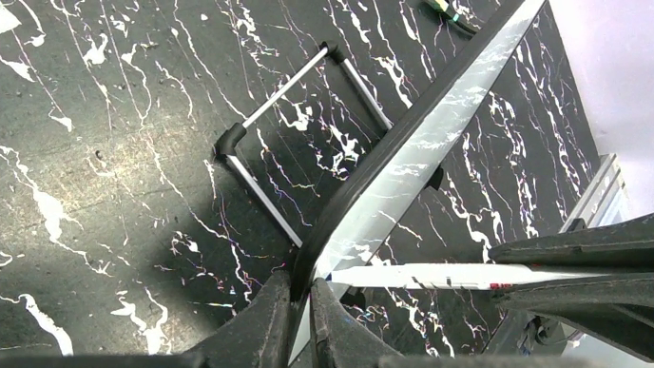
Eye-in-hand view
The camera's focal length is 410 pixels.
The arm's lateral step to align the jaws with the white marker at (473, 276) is 0.066 metres right.
